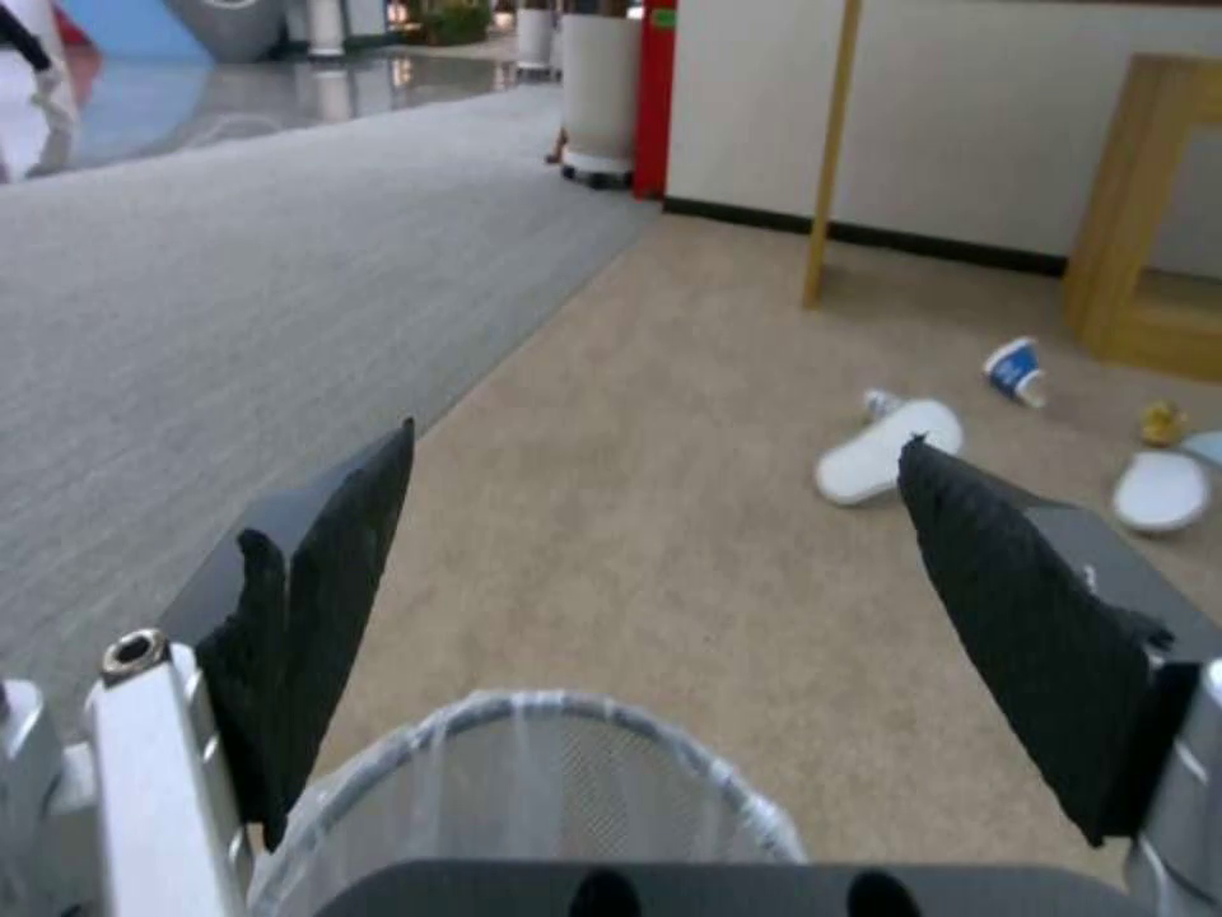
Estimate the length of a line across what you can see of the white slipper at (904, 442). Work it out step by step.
Physical span ≈ 24.0 cm
Edges: (819, 489), (954, 415)
Span in the image = √((954 - 819)² + (489 - 415)²) = 154 px
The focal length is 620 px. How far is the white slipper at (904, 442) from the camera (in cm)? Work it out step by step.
Depth = focal length × physical span / span in the image = 620 × 24.0 / 154 = 96.6 cm
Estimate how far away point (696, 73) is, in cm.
202.6
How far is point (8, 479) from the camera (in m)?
0.885
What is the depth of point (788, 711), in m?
0.646
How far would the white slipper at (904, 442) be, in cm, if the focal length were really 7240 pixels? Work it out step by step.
Depth = focal length × physical span / span in the image = 7240 × 24.0 / 154 = 1128.3 cm
